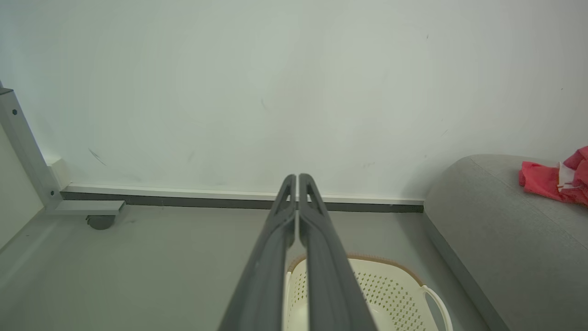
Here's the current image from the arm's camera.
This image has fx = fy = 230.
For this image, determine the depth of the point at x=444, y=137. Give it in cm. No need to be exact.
69
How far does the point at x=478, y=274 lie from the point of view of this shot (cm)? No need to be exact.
51
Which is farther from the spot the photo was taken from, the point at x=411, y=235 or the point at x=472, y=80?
point at x=411, y=235
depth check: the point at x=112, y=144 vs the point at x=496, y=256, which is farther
point at x=112, y=144
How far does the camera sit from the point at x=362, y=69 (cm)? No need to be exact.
55
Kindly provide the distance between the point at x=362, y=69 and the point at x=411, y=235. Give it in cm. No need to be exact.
56
